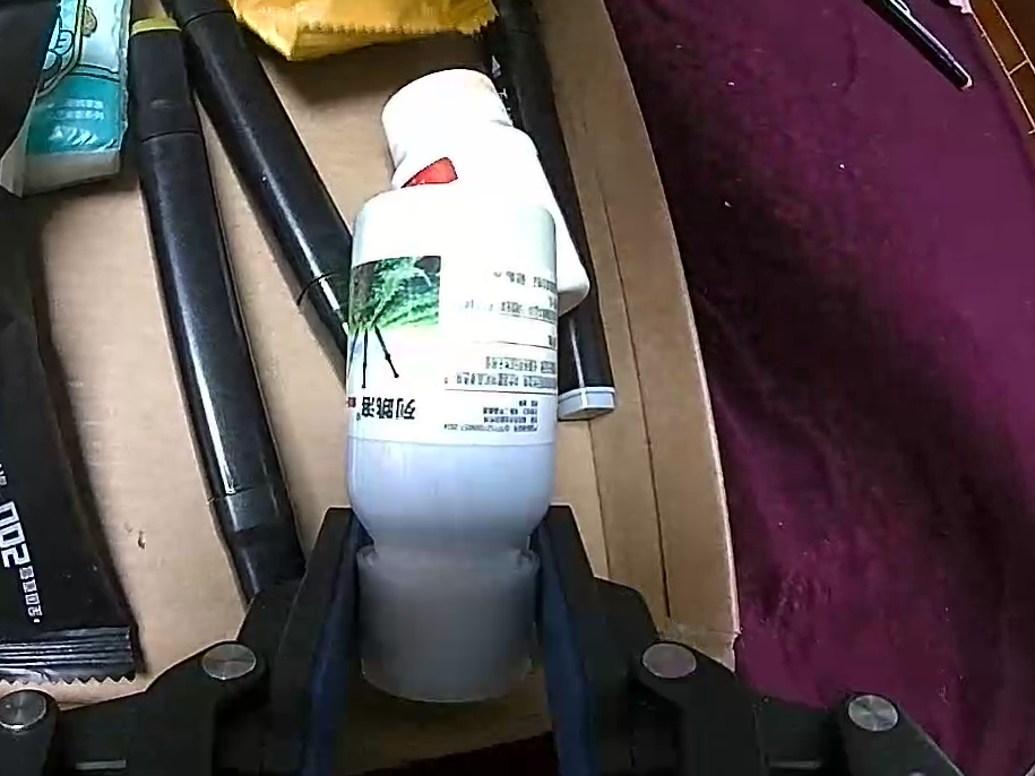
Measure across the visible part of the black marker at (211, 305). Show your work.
True span: about 1.4 cm
Opposite edges: (166, 316), (237, 299)
Apparent span = sqrt((237 - 166)^2 + (316 - 299)^2) = 73 px
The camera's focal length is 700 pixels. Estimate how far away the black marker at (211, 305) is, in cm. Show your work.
Depth = focal length * true span / apparent span = 700 * 1.4 / 73 = 13.4 cm
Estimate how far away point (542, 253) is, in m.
0.104
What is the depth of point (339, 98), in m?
0.172
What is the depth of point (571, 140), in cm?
18.1
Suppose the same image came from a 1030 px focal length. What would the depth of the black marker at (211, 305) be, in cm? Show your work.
Depth = focal length * true span / apparent span = 1030 * 1.4 / 73 = 19.8 cm
